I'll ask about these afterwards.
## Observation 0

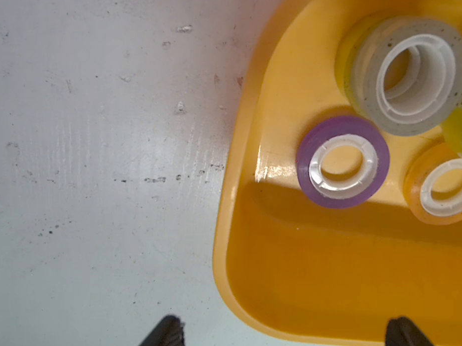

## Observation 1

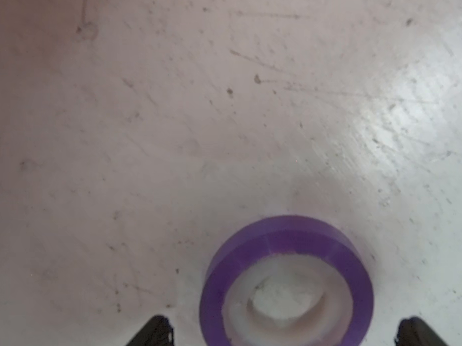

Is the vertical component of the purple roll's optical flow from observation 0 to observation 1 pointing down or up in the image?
Down.
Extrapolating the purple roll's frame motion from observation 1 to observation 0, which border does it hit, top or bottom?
Top.
